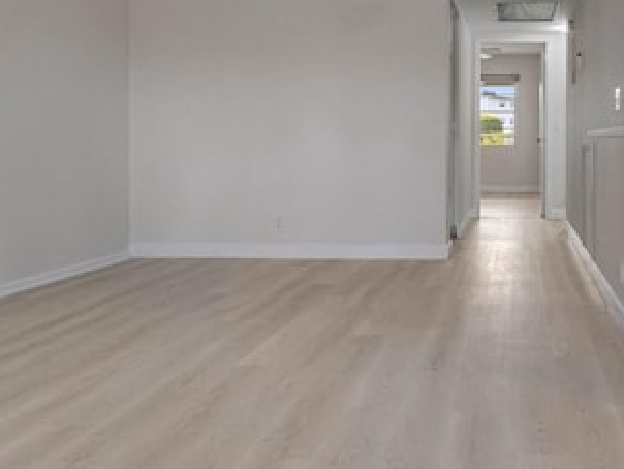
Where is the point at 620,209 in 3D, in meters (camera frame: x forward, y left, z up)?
(3.14, -1.55, 0.12)

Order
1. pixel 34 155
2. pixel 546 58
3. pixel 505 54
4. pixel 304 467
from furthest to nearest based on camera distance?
1. pixel 505 54
2. pixel 546 58
3. pixel 34 155
4. pixel 304 467

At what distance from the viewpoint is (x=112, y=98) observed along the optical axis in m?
5.32

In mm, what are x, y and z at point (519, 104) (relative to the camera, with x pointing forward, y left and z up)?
(11331, -3775, 2356)

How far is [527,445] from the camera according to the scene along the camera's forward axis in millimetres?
2040

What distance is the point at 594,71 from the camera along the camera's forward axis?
4.05m

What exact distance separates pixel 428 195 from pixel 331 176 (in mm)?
800

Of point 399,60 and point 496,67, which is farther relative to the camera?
point 496,67

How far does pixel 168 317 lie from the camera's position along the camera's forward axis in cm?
372

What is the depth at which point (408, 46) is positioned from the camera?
5.05 m

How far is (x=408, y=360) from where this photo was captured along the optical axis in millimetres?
2871

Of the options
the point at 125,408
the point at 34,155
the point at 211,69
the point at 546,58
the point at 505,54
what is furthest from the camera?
the point at 505,54

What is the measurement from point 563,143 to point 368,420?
6147 millimetres

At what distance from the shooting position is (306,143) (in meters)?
5.34

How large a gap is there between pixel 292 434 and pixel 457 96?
15.4 ft

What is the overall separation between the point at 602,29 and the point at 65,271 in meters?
3.90

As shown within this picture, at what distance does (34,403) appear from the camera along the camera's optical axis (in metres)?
2.59

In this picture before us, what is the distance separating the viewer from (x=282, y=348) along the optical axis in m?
3.11

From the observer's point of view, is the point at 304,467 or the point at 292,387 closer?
the point at 304,467

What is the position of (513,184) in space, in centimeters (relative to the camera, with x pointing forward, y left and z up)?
(1154, -367, 90)

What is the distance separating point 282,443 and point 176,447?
0.31 metres

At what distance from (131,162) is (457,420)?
4076mm

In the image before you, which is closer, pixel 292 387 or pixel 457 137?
pixel 292 387
